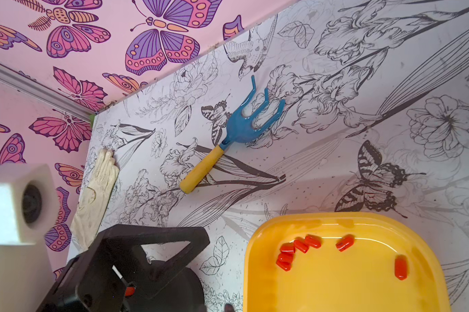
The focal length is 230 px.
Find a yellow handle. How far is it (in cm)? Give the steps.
Position in the image: (196, 174)
Edges: (182, 191), (220, 148)
Size in the image = sqrt((220 - 182)**2 + (191 - 148)**2) = 57 px
Actual size ~ 9.8 cm
Distance = focal length * actual size / size in the image = 230 * 9.8 / 57 = 39.5 cm
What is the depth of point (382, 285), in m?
0.234
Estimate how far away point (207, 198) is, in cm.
40.1
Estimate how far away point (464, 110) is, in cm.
22.8
